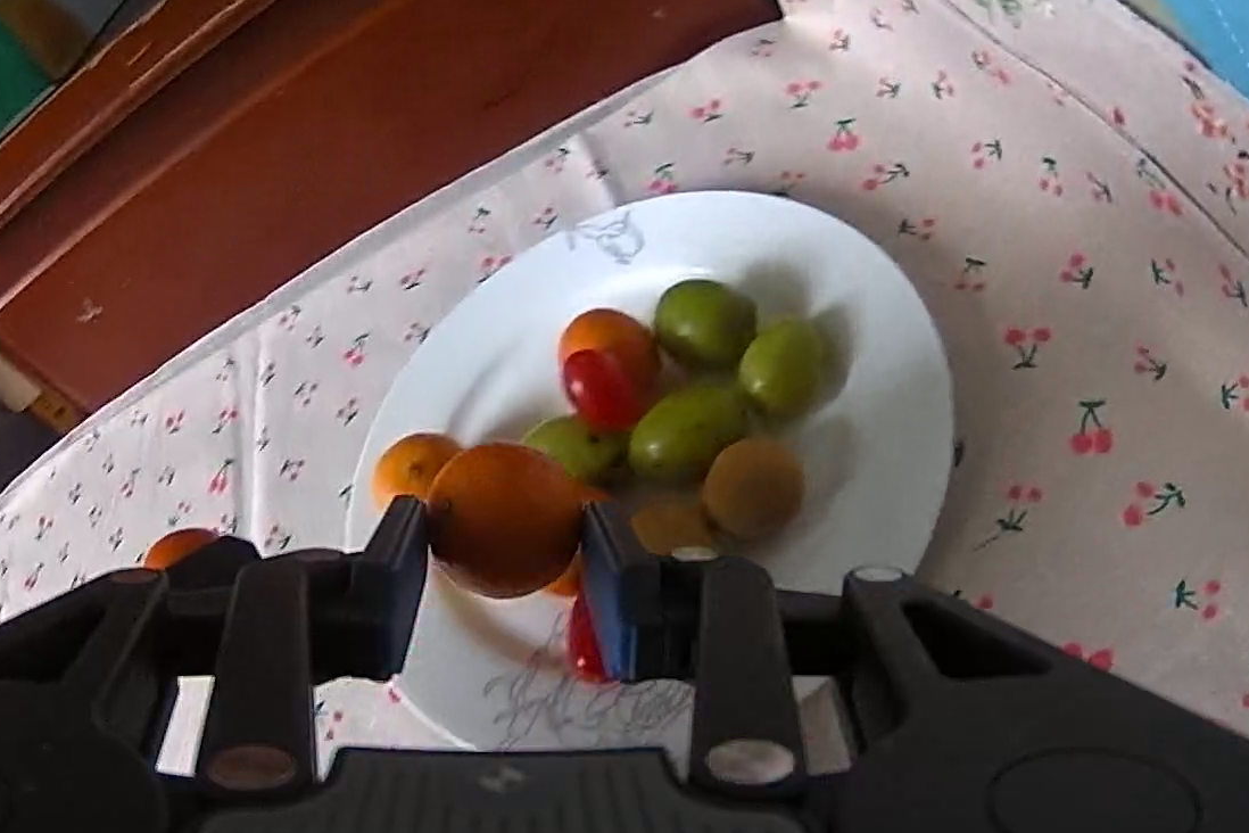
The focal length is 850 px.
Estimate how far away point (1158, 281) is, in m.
0.19
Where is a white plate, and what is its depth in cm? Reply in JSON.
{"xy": [488, 675], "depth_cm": 23.2}
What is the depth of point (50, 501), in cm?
44.3
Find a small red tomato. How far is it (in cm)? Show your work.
Position in the image: (596, 381)
Endpoints: (574, 353), (626, 429)
Size in pixels = sqrt((626 - 574)^2 + (429 - 353)^2) = 92 px
Physical size ≈ 2.7 cm
Depth = focal length * physical size / size in pixels = 850 * 2.7 / 92 = 24.9 cm
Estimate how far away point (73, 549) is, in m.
0.40
